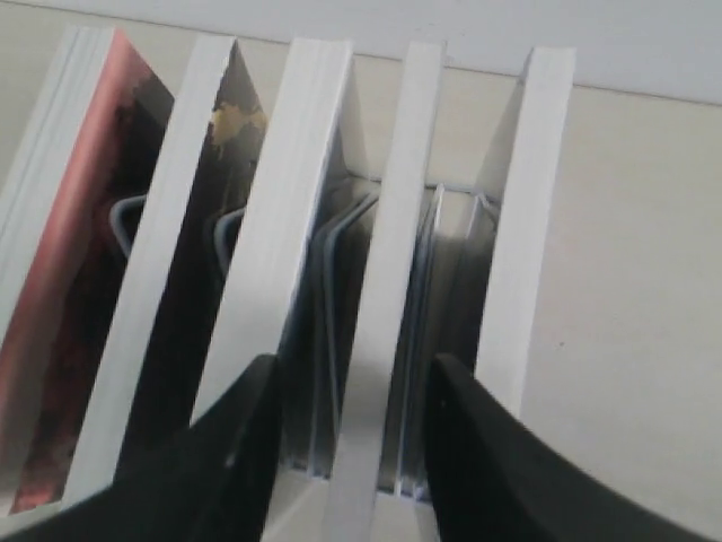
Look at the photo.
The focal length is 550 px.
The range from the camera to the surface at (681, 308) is thirty-two centimetres.
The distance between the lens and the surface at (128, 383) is fourteen centimetres.
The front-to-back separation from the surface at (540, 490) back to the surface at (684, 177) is twenty-seven centimetres.
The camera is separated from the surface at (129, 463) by fourteen centimetres.
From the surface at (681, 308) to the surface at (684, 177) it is eight centimetres.
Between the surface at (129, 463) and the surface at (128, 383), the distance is two centimetres.
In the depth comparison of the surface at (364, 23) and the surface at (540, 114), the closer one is the surface at (540, 114).
